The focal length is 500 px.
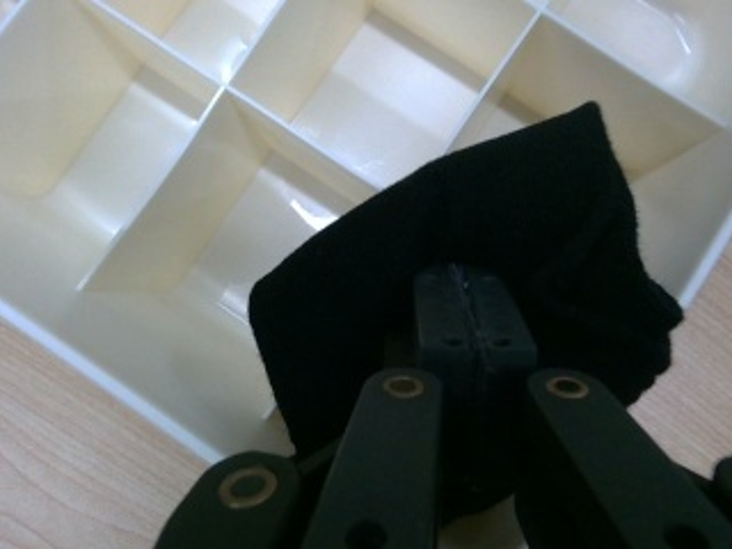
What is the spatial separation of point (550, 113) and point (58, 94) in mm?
160

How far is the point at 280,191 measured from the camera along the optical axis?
0.177 metres

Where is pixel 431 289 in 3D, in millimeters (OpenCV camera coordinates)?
(13, 3, 93)

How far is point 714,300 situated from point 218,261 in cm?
17.5

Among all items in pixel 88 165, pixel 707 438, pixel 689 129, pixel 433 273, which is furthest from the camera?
pixel 88 165

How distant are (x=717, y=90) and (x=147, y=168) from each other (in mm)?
198

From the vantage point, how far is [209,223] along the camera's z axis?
169mm

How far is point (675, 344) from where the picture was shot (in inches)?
6.49

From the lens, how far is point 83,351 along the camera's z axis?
0.336 feet

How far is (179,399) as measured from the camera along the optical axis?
0.110 metres

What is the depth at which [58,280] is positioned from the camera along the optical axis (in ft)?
0.439

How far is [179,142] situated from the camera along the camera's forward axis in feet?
0.595

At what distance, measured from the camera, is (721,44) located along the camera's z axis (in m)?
0.161

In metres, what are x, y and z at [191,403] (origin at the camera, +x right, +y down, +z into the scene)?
(-0.038, 0.028, 0.112)

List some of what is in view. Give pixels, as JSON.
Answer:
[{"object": "black cloth", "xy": [520, 216]}]

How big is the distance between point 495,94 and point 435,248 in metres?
0.089

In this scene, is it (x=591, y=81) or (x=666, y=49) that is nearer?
(x=591, y=81)
